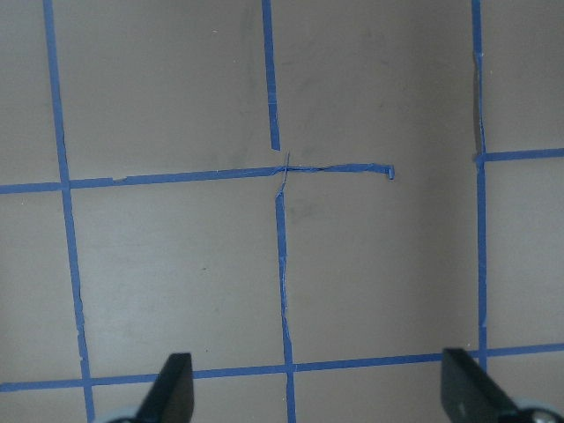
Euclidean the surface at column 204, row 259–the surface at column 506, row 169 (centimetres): 37.3
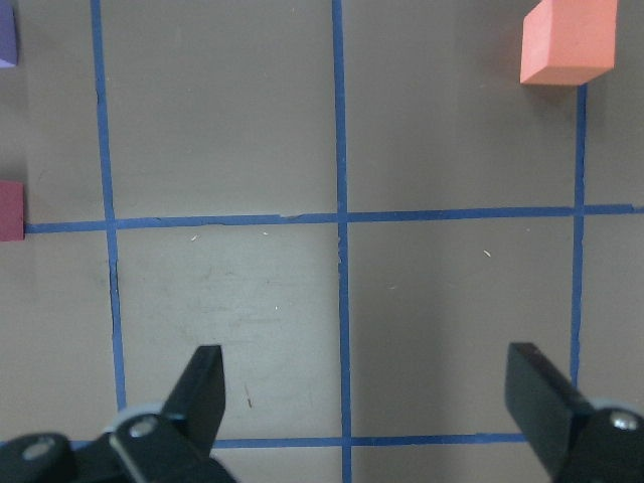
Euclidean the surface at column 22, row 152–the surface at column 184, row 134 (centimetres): 17.2
